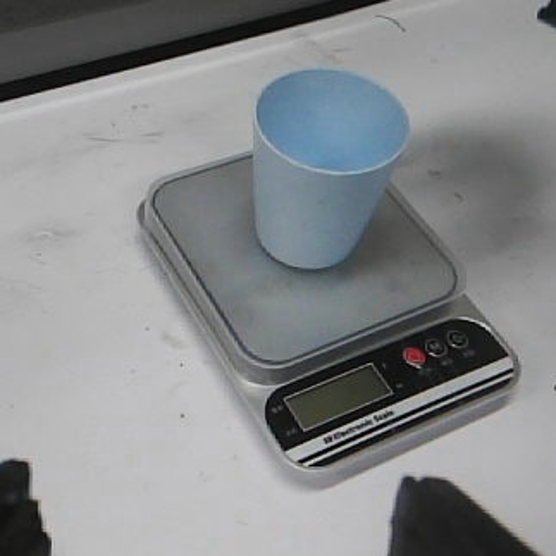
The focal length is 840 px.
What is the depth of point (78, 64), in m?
0.595
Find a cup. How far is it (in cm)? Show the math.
Position in the image: (331, 129)
Edges: (331, 69), (331, 265)
Size in pixels = 265 - 69 = 196 px
Physical size ≈ 9.9 cm
Depth = focal length × physical size / size in pixels = 840 × 9.9 / 196 = 42.4 cm
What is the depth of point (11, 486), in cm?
10.8
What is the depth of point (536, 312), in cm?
50.2
